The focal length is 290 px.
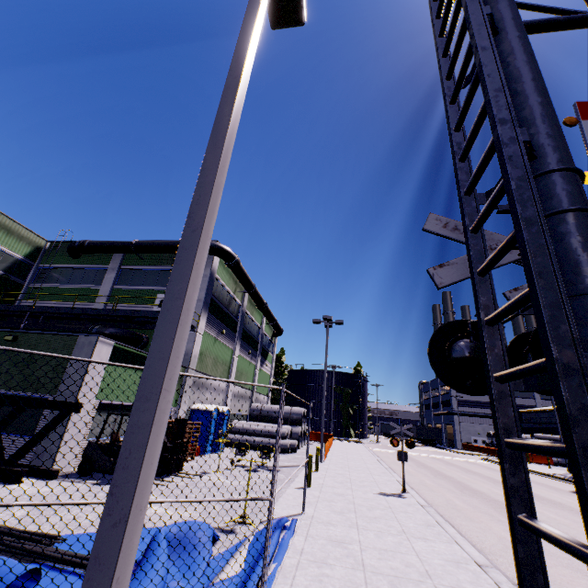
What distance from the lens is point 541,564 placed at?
1.91 m

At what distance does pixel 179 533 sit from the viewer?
5.71m

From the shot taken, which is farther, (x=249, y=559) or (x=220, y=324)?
(x=220, y=324)

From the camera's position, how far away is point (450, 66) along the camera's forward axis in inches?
145

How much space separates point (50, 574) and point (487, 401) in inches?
2929

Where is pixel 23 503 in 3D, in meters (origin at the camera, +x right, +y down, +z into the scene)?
(-2.97, 2.29, 3.22)

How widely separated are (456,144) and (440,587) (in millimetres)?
7321

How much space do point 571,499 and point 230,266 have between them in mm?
26217

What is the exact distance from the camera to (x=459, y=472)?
2380cm

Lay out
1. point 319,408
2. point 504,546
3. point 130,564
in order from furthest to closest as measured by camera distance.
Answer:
point 319,408 → point 504,546 → point 130,564

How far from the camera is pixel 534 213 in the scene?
2055mm

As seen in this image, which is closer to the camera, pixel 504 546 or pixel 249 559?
pixel 249 559

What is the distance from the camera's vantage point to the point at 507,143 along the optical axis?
2.33 meters

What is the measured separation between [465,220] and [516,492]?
2.33 meters

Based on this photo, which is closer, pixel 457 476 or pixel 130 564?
pixel 130 564

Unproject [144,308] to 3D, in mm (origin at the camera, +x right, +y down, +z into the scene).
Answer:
(-11259, 1074, 22172)

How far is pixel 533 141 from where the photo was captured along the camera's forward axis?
258 centimetres

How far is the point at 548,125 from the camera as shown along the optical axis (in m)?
2.58

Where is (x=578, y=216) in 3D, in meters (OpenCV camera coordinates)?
(2.13, -0.58, 2.21)

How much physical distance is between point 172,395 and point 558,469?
4651 centimetres

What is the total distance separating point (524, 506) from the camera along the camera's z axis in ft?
6.70

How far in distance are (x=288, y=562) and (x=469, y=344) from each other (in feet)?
19.0

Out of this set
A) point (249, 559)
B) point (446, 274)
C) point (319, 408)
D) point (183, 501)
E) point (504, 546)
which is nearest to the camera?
point (446, 274)
